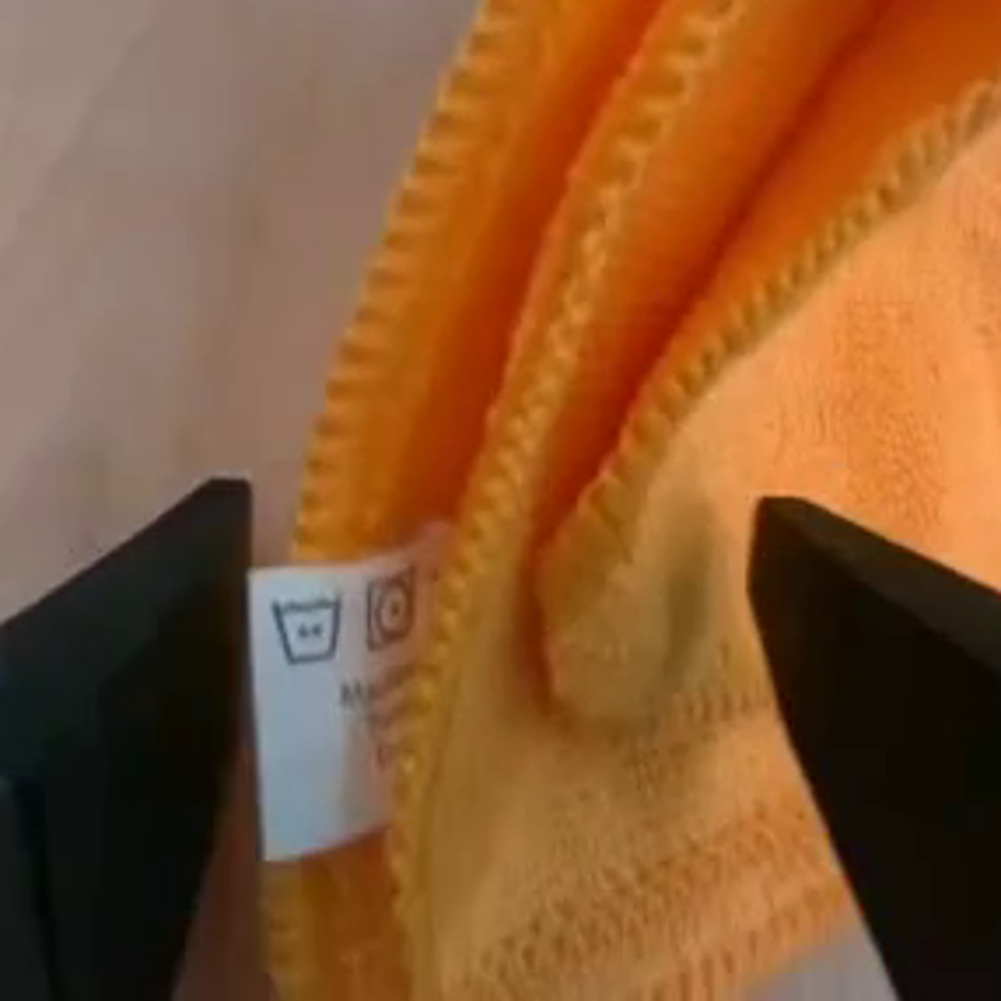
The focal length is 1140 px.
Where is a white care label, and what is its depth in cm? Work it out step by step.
Location: (341, 656)
Edges: (346, 565), (346, 838)
Span in pixels = 838 - 565 = 273 px
Actual span ≈ 2.0 cm
Depth = focal length × actual span / span in pixels = 1140 × 2.0 / 273 = 8.4 cm
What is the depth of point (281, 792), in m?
0.079
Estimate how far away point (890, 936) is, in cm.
7.8
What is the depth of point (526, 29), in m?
0.078
